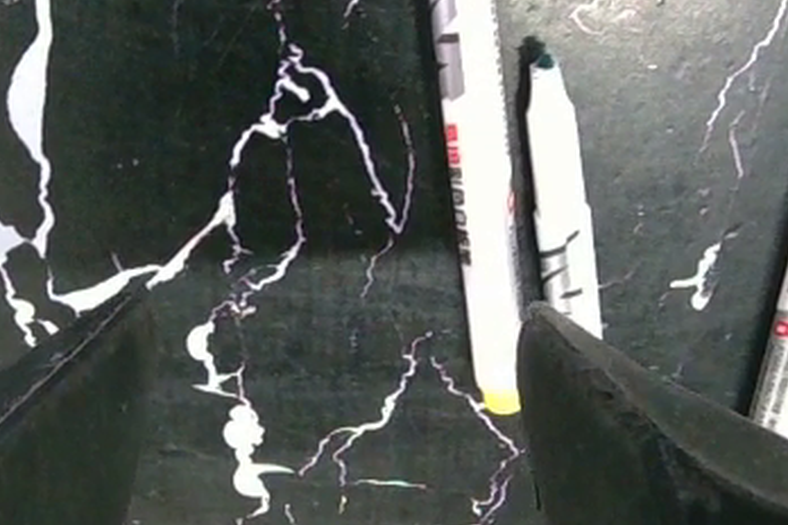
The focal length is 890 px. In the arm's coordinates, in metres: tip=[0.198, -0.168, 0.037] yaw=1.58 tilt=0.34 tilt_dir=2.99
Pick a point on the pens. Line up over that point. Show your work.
Pens: at (460, 59)
Where the gripper would land: (326, 239)
Error right in the picture ≈ 0.021 m
Error up in the picture ≈ 0.040 m
Picture right, in the arm's axes = (cos(yaw), sin(yaw)) = (cos(1.58), sin(1.58)) = (-0.009, 1.000)
Picture up, in the arm's axes = (-sin(yaw), cos(yaw)) = (-1.000, -0.009)
Move = error right × picture right + error up × picture up = 0.021 × (-0.009, 1.000) + 0.040 × (-1.000, -0.009) = (-0.040, 0.021) m
Target = tip + move = (0.198, -0.168) + (-0.040, 0.021) = (0.158, -0.147) m
Distance to move = √((-0.040)² + 0.021²) = 0.045 m
Lined up before the move (within 0.02 m)? 0.045 ≥ 0.02, so no
